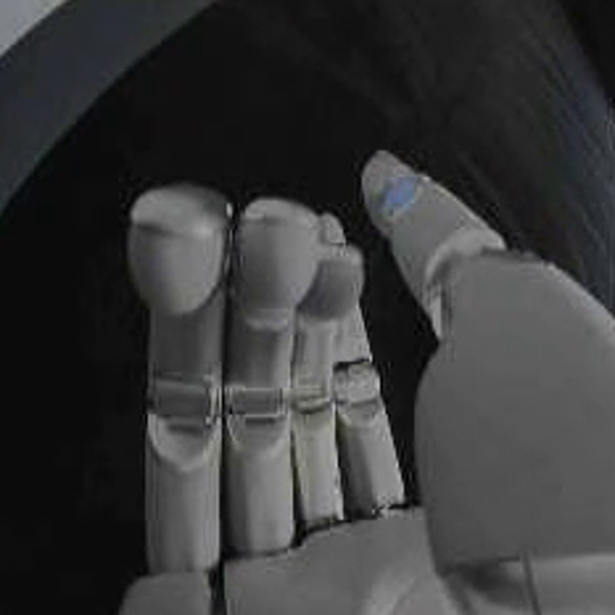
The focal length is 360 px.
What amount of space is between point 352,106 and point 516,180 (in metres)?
0.638

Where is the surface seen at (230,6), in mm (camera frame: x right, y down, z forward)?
(-208, -550, 727)

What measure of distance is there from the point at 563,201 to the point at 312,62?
3.590 ft

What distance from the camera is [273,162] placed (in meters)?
0.706

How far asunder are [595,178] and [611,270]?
1.410 ft

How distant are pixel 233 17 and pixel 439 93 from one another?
62.3 centimetres

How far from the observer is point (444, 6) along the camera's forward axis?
108.8 centimetres

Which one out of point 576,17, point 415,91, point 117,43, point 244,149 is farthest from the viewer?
point 576,17

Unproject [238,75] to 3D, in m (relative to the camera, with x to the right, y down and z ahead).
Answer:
(-0.163, -0.390, 0.709)

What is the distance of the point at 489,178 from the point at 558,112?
83.9 cm

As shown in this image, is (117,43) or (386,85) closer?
(117,43)

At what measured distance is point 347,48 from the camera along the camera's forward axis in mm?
845

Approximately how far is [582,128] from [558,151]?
18.95 inches

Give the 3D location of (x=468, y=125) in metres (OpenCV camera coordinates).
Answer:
(0.489, -0.473, 0.989)

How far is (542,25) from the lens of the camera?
150.7cm

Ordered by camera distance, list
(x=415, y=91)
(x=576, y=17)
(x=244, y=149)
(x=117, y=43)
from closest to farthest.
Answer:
(x=117, y=43)
(x=244, y=149)
(x=415, y=91)
(x=576, y=17)

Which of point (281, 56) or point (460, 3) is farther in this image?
point (460, 3)

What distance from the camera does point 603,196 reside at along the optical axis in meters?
1.379

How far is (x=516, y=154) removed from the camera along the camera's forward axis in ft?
3.511

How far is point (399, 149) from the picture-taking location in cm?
84.9

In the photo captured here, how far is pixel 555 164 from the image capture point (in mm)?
1191

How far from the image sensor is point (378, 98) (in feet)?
2.794

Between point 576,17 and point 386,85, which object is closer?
point 386,85
